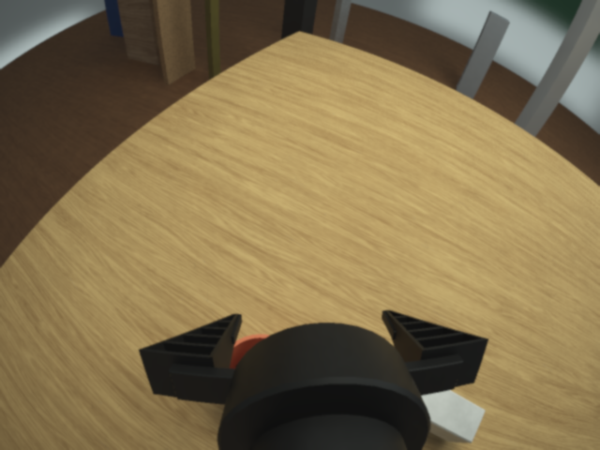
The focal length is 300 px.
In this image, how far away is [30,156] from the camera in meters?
1.265

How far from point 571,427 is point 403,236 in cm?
41.4

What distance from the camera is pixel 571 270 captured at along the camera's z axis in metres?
0.396

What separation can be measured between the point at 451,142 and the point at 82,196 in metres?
0.668

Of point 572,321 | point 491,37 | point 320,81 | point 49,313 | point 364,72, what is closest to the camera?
point 49,313

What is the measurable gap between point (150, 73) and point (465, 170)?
215.5 centimetres

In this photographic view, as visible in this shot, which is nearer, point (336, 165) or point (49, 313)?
point (49, 313)

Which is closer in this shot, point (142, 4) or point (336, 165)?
point (336, 165)

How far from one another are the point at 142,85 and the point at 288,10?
3.575 feet

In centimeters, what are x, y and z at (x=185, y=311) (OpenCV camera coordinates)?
(-12.6, 9.5, 30.3)

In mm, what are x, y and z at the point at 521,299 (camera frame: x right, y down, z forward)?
(331, 111, 354)

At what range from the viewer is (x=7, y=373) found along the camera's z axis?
8.28 inches

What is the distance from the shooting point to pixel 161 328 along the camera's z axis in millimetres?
288

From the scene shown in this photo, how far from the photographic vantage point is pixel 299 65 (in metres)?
0.640

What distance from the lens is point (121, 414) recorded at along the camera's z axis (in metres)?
0.227

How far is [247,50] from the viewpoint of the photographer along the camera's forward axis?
2091 mm

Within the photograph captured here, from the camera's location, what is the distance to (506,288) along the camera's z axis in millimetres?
363
